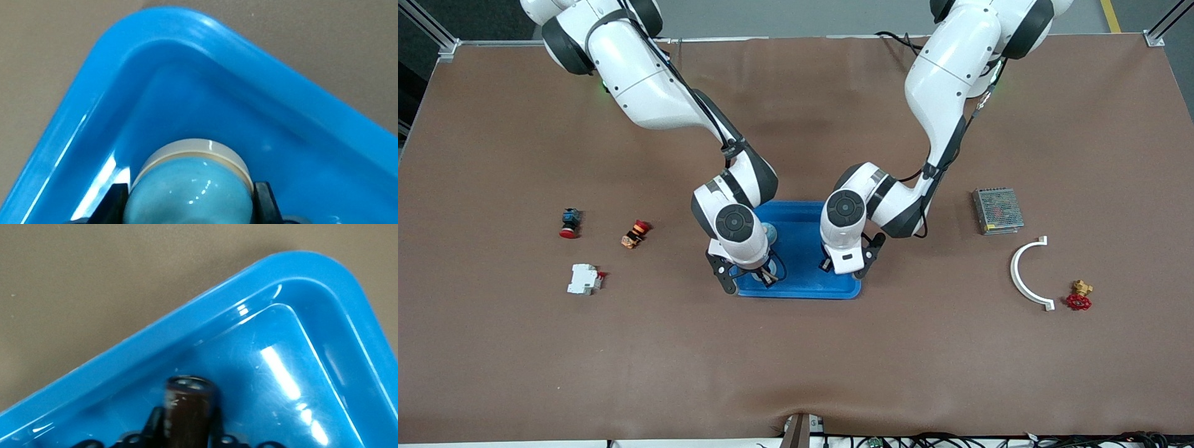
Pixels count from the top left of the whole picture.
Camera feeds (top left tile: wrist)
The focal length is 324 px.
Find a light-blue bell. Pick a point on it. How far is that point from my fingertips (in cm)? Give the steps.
Where the fingertips would meet: pixel (189, 196), depth ~ 16.4 cm
Light-blue bell: pixel (193, 190), depth ~ 12.7 cm
Ahead = object depth - fingertip depth = 12.7 - 16.4 = -3.7 cm
Right of the fingertips ~ 0.4 cm
Down from the fingertips ~ -1.6 cm
Straight-line distance = sqrt(ahead**2 + right**2 + down**2) = sqrt((-3.7)**2 + 0.4**2 + (-1.6)**2) = 4.1 cm
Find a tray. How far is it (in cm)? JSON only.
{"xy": [84, 118], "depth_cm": 12.9}
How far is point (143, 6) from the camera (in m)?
0.156
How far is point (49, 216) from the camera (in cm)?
14.5
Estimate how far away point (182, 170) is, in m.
0.133
